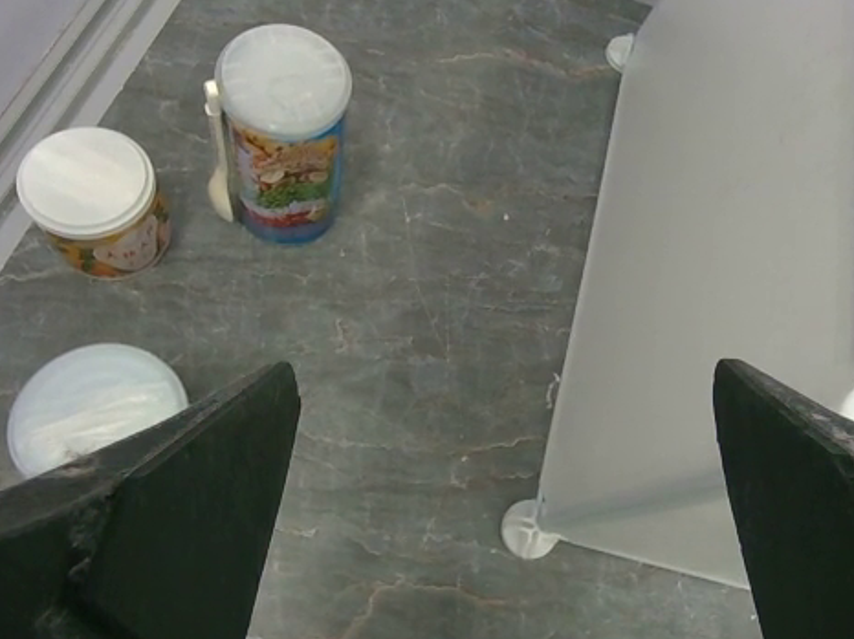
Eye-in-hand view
Looking down the gripper's axis, the fingertips are behind the colourful can at x=284, y=79 by 230 mm.
Projected onto the approach axis, the distance from the fingertips to the white lid at x=85, y=180 comes to 208 mm.
The white lid at x=85, y=180 is positioned to the gripper's left.
Taken left-right from the claw, the colourful can at x=284, y=79 is located 111 mm to the left.
